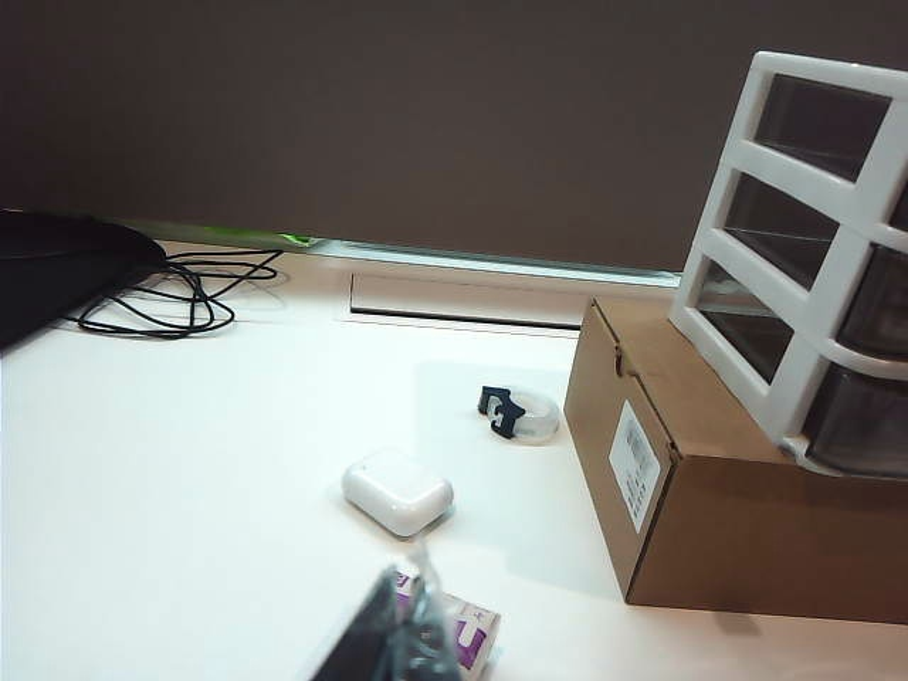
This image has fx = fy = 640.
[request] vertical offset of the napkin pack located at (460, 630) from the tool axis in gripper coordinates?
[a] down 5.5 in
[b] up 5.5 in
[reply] [a]
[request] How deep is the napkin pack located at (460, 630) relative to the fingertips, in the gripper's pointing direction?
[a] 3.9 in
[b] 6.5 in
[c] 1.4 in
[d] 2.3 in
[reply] [a]
